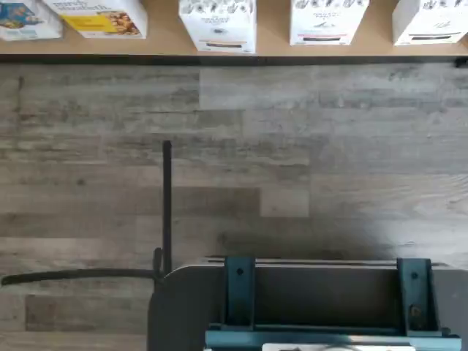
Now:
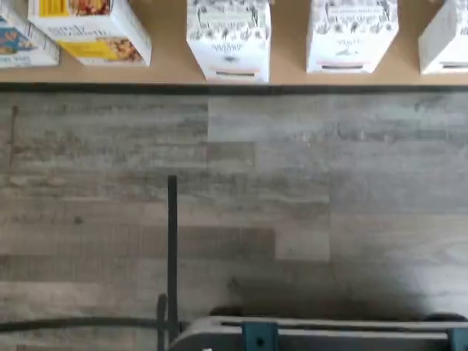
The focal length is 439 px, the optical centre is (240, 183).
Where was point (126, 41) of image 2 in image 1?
[124, 15]
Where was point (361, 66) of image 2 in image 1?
[339, 38]
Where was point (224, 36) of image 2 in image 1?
[212, 10]
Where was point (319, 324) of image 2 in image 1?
[294, 261]
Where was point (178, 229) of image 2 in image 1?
[172, 189]
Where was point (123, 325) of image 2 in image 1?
[123, 276]
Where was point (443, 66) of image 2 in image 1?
[412, 38]
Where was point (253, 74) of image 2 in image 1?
[240, 46]
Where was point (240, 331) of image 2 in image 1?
[223, 265]
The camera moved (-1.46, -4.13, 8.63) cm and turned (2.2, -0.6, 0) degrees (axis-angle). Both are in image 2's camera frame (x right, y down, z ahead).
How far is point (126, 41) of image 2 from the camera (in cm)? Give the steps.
Same point in image 1: (124, 15)
Lens distortion: small
Without the rotation = (124, 15) rotated by (-2.2, 0.6, 0) degrees = (130, 34)
Shift in y = 34 − 41 = -7 px, too small to triangulate
Estimated depth ≈ 73.5 cm
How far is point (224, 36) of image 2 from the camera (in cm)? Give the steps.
Same point in image 1: (212, 10)
Lens distortion: small
Without the rotation = (212, 10) rotated by (-2.2, 0.6, 0) degrees = (217, 29)
Shift in x = 217 − 224 = -7 px, too small to triangulate
Estimated depth ≈ 65.3 cm
